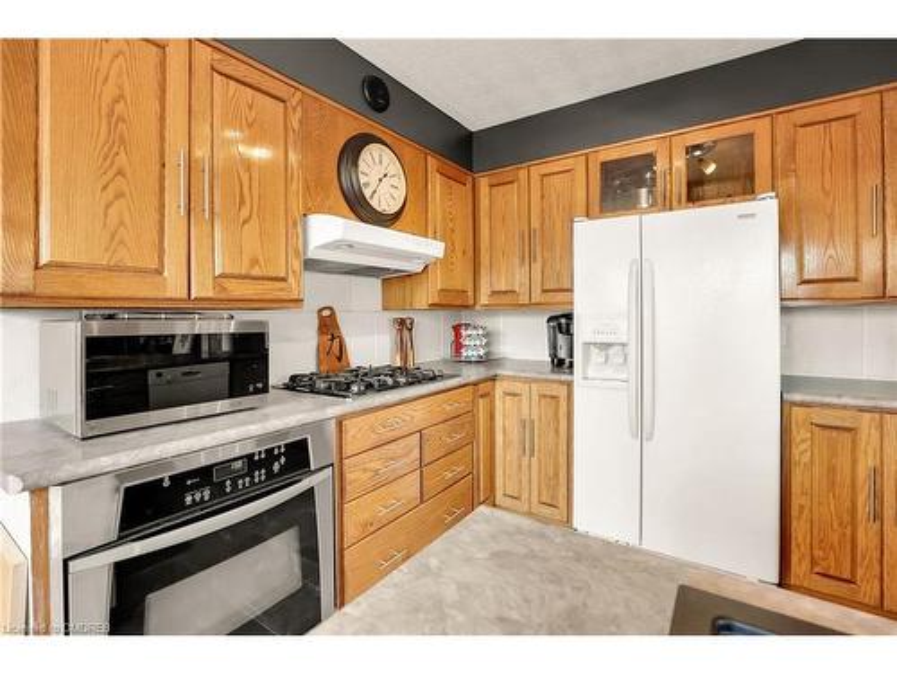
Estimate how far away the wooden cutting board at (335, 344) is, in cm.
210.4
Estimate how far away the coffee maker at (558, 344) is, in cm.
250.4
